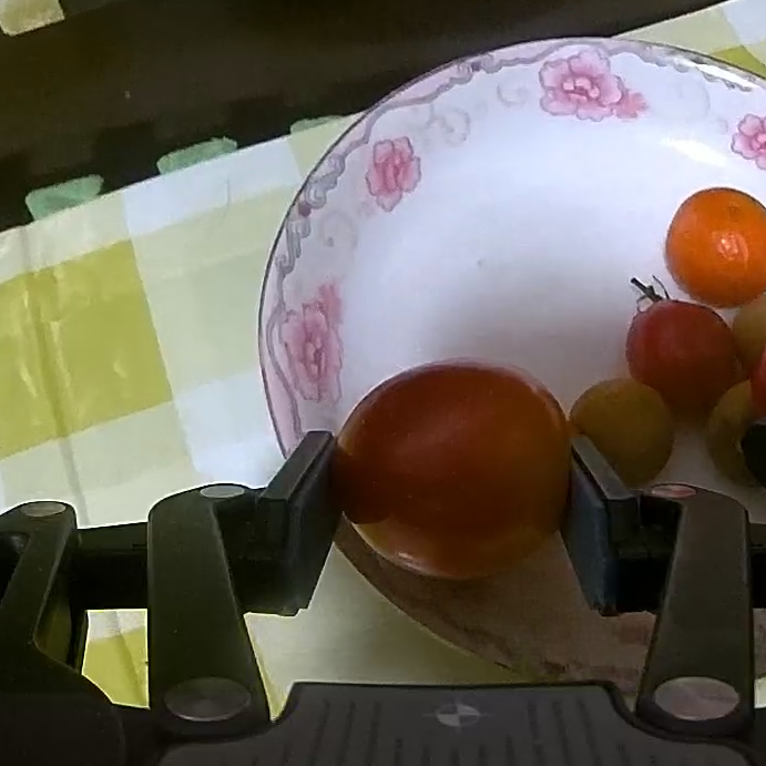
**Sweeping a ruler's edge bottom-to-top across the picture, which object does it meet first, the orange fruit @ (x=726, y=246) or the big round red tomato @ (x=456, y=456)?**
the big round red tomato

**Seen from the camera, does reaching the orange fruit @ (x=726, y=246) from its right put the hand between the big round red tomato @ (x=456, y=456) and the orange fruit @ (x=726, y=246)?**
no

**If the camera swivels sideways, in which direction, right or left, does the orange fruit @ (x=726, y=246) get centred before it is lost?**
right

